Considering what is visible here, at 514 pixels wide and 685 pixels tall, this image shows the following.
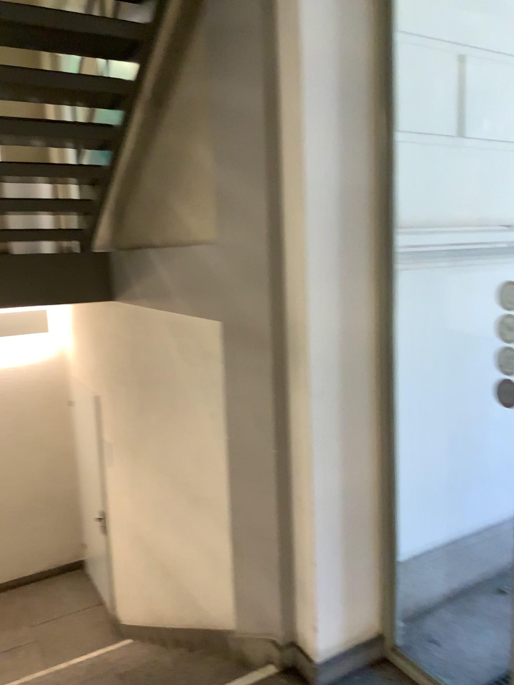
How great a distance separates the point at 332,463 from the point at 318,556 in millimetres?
415

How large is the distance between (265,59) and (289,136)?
31cm

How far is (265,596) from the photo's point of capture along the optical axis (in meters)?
2.64

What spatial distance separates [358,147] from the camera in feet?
7.01

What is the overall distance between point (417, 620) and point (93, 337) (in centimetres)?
303

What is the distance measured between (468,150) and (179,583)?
3049 millimetres

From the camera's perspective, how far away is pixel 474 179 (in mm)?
2615

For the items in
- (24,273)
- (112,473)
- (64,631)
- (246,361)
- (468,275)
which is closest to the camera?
(246,361)

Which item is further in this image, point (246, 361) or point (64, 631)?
point (64, 631)

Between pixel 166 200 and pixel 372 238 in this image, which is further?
pixel 166 200

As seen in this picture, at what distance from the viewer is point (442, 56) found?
248 cm

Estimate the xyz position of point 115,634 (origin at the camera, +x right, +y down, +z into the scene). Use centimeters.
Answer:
(-106, 226, 429)

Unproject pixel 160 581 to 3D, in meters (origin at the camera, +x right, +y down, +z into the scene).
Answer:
(-0.66, 1.69, 3.92)

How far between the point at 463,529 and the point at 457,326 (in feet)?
3.42

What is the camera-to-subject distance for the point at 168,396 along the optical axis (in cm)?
338

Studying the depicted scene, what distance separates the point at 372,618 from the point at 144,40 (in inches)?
111

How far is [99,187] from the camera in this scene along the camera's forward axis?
3.53 meters

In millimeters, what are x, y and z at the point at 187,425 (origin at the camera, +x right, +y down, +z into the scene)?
(-386, 510, 3209)

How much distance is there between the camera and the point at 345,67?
2088mm

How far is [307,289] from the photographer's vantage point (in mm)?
2219

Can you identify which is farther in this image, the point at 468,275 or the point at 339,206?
the point at 468,275

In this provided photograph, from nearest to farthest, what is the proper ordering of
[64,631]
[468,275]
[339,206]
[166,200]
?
[339,206] → [468,275] → [166,200] → [64,631]

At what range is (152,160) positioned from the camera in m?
3.16
